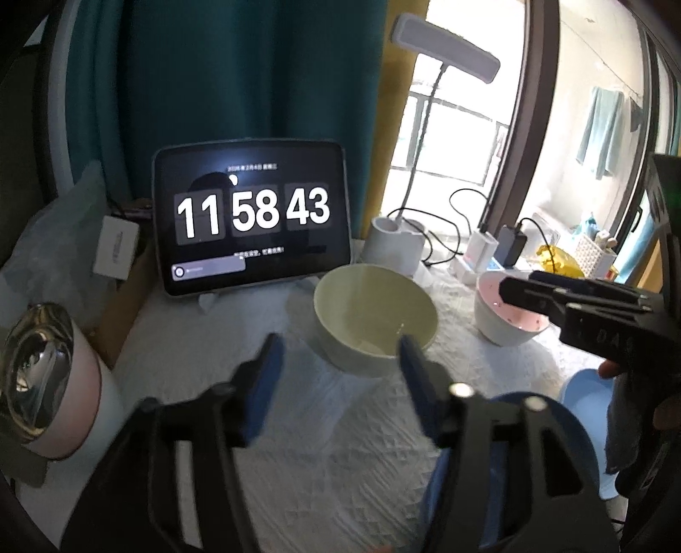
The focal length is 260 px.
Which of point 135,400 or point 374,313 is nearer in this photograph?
point 135,400

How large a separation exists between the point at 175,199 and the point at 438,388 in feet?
0.99

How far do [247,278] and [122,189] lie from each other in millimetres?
267

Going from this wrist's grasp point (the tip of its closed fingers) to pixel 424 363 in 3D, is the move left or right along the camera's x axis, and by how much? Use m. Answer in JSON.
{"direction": "right", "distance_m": 0.033}

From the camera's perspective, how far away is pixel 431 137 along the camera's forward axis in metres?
1.73

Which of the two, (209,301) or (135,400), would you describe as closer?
(135,400)

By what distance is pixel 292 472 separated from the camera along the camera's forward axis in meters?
0.16

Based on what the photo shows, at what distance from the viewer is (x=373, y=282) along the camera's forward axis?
0.926 feet

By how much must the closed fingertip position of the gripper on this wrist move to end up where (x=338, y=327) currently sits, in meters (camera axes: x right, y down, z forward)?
(0.000, 0.024, 0.154)

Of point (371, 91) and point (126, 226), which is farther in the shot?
point (371, 91)

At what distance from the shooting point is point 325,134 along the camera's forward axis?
0.31 m

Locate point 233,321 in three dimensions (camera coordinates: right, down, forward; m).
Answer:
(-0.117, 0.052, 0.270)

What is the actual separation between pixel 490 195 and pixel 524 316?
0.36m

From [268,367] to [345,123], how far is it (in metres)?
0.31

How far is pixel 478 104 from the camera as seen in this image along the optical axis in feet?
5.01

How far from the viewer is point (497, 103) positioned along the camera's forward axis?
150.2 cm

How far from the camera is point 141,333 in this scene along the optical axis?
22.6 centimetres

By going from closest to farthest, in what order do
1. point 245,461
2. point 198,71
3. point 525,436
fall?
point 525,436 → point 245,461 → point 198,71

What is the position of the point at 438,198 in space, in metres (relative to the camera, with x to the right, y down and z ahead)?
(0.792, -0.605, 1.916)

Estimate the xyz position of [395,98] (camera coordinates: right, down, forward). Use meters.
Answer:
(0.074, -0.231, 0.279)

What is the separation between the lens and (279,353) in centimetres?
10.8

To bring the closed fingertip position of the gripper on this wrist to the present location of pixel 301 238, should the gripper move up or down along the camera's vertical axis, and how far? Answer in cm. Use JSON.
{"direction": "up", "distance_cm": 8.0}

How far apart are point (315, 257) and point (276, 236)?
5.8 cm

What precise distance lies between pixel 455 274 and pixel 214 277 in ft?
1.19

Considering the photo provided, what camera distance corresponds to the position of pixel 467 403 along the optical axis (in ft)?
0.22

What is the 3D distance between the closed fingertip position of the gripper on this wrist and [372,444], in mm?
127

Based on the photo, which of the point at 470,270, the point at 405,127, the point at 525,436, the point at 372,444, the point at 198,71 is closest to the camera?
the point at 525,436
